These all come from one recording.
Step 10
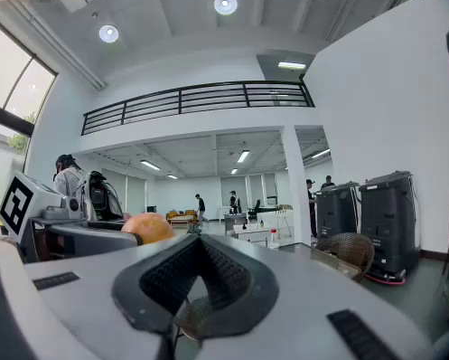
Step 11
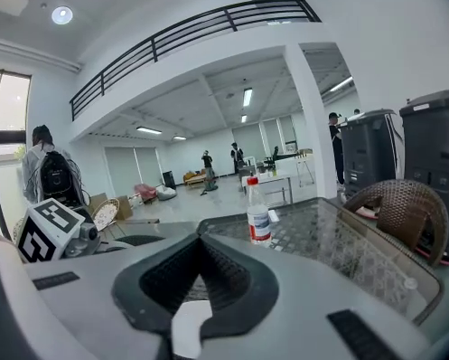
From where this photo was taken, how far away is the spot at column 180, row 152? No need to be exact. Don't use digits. five hundred ten centimetres
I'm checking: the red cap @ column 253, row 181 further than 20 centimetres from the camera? yes
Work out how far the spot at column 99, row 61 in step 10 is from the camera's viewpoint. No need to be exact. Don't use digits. two hundred fourteen centimetres
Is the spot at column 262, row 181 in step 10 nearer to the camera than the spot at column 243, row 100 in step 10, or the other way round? the spot at column 243, row 100 in step 10
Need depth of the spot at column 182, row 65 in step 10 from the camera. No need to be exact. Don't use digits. two hundred sixty-five centimetres
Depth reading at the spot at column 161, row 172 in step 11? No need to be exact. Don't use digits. five hundred thirty-eight centimetres
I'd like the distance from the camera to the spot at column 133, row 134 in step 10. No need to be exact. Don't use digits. two hundred twenty-one centimetres
